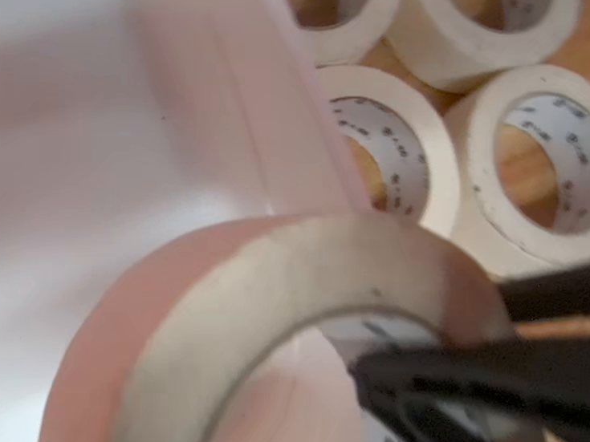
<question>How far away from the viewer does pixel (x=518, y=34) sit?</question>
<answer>15.3 in</answer>
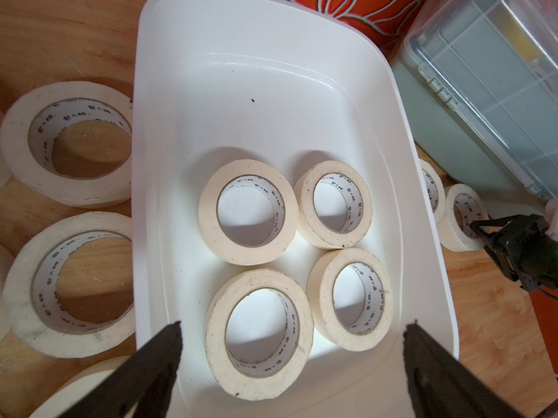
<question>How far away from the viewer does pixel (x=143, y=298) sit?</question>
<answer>6.8 in</answer>
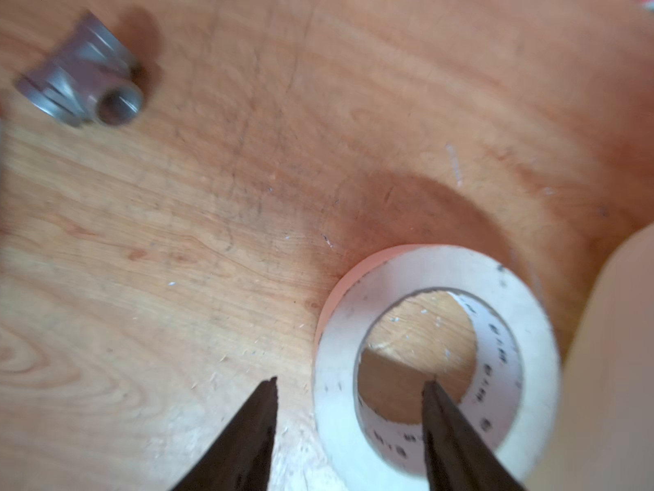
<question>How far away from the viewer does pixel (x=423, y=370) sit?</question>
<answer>6.2 in</answer>
